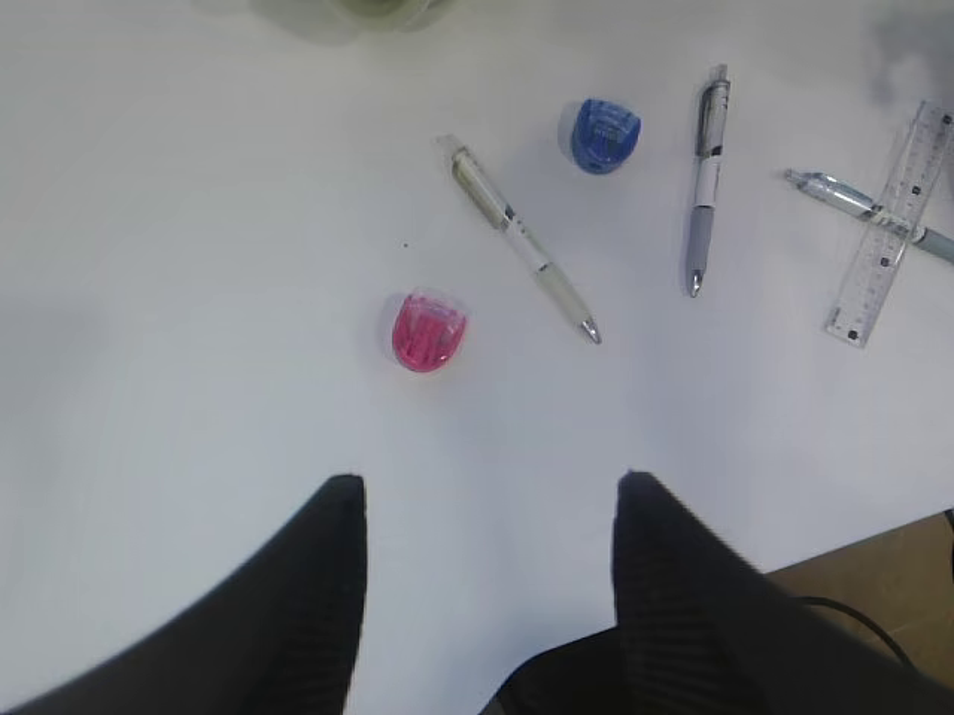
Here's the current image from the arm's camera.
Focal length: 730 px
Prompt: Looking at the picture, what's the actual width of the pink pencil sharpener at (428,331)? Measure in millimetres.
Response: Probably around 37 millimetres.

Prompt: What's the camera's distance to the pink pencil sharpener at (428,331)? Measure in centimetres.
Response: 39.8 centimetres, roughly.

